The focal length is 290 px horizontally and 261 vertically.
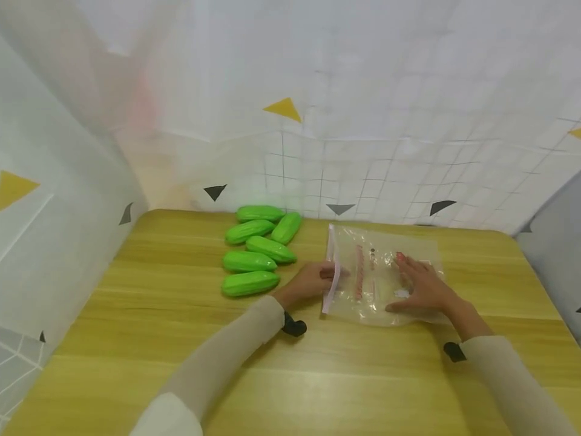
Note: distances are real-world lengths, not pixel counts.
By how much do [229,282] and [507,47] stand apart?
65.4cm

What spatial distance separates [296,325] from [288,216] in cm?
30.9

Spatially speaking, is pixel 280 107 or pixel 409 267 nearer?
pixel 280 107

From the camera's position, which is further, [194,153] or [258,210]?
[258,210]

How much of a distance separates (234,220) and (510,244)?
75.0 cm

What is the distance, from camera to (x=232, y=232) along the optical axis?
2.285 ft

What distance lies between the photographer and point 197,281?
642 millimetres

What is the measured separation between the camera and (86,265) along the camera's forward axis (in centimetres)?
59.4

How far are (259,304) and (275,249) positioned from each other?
0.622 feet

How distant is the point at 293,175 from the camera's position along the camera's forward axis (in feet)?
2.18

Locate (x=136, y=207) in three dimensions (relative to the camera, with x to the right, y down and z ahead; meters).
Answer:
(-0.386, -0.028, 0.740)

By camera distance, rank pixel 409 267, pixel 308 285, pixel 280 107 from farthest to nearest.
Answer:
pixel 409 267 → pixel 308 285 → pixel 280 107

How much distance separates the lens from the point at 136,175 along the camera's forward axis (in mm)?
682

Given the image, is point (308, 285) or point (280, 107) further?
point (308, 285)

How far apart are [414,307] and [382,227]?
0.29 m

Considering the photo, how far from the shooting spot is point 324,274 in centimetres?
59.6

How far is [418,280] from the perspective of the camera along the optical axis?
1.948ft

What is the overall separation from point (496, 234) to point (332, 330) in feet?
1.87

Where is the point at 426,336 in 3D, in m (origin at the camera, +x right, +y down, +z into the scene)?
(0.272, 0.262, 0.559)

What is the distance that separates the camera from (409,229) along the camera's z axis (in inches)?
32.00

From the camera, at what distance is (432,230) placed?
0.81 m

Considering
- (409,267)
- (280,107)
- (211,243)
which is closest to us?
(280,107)

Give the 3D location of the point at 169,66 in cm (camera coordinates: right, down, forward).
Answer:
(-18.7, -25.7, 45.4)
